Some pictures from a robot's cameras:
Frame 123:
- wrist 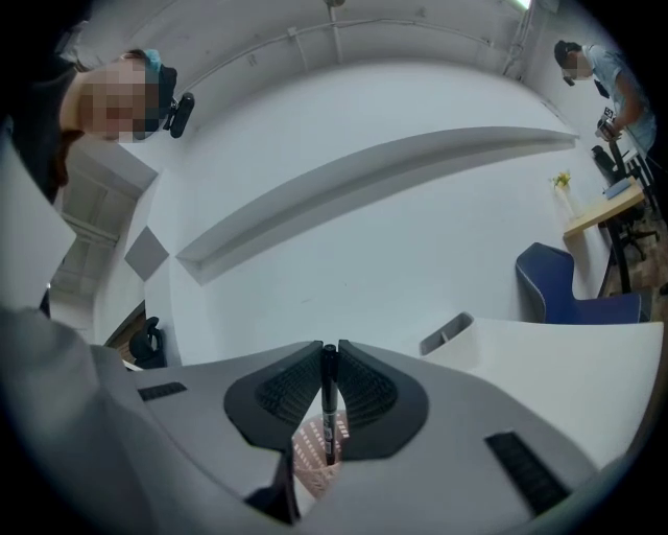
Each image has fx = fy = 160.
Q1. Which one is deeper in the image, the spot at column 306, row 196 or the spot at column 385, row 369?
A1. The spot at column 306, row 196.

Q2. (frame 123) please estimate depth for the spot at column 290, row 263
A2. 68.3cm.

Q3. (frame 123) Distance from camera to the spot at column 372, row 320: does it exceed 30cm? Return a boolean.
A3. True

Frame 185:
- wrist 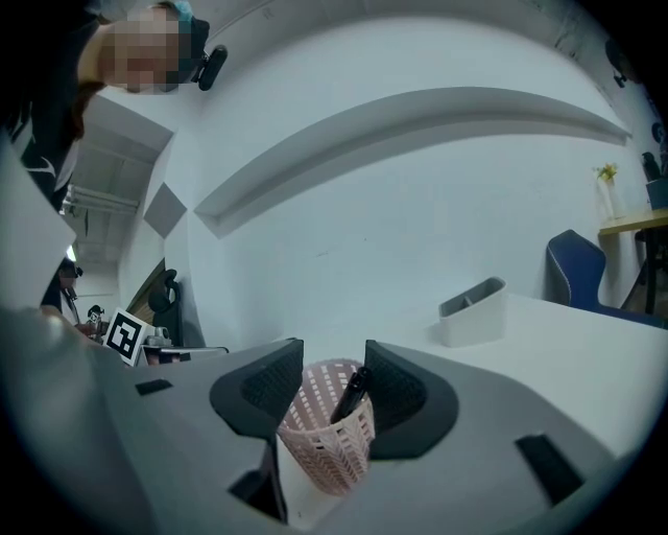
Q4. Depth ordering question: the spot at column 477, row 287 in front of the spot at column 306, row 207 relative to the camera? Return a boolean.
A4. True

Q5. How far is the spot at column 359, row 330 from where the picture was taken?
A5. 48.0cm.

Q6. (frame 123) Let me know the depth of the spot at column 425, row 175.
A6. 67.2cm.

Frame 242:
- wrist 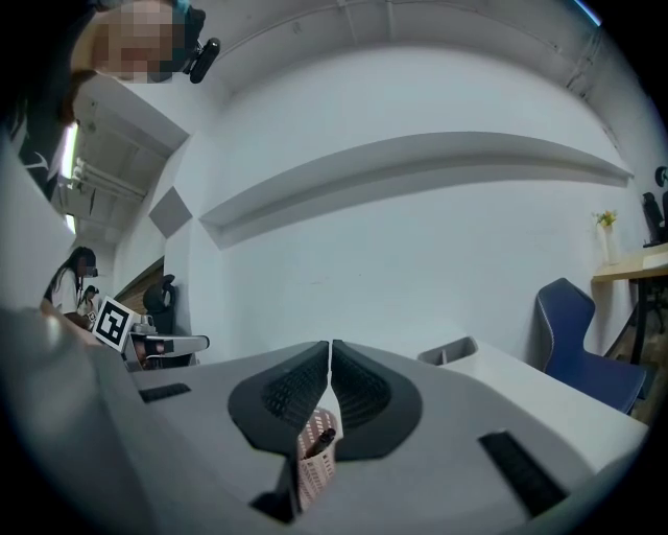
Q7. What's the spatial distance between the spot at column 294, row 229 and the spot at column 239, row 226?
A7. 37.9cm.

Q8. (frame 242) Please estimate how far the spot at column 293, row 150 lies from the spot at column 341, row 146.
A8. 21.1cm.

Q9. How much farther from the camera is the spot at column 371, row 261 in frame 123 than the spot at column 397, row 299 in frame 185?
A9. 8.2cm.

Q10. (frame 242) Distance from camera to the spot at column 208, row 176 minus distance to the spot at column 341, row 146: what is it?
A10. 22.3cm.

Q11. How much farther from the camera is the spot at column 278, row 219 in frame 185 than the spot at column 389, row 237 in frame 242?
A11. 9.1cm.

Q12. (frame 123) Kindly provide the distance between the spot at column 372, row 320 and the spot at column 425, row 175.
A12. 74.8cm.

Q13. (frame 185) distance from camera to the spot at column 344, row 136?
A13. 56.3cm.

